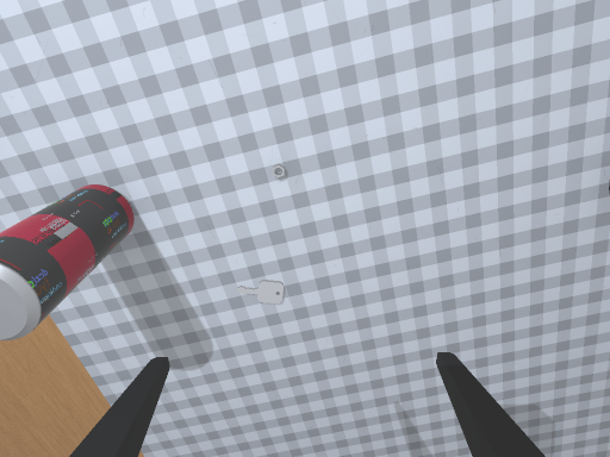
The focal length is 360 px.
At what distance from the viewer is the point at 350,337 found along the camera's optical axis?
37.4 cm

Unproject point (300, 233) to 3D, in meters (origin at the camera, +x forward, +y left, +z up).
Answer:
(0.323, 0.004, -0.005)

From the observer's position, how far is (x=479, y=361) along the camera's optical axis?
39.2cm

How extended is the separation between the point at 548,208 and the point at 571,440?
336 millimetres

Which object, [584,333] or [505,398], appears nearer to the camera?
[584,333]

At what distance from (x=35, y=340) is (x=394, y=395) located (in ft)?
5.031

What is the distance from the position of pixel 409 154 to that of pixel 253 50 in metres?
0.146

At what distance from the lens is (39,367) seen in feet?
4.744

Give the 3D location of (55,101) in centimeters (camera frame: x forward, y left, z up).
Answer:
(27.2, 19.0, 9.6)

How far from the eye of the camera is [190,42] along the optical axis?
258 mm

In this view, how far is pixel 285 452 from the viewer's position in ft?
1.460

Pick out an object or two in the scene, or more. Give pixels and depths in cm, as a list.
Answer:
- key (266, 290): 34.3 cm
- nut (281, 173): 29.5 cm
- can (56, 254): 21.2 cm

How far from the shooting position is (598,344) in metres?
0.388

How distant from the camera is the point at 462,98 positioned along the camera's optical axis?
28.0cm

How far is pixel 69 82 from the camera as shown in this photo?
267 millimetres

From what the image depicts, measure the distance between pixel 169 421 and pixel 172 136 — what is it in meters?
0.330

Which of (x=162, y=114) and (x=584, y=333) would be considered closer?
(x=162, y=114)

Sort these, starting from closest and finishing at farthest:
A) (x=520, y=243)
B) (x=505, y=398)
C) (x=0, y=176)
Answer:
1. (x=0, y=176)
2. (x=520, y=243)
3. (x=505, y=398)
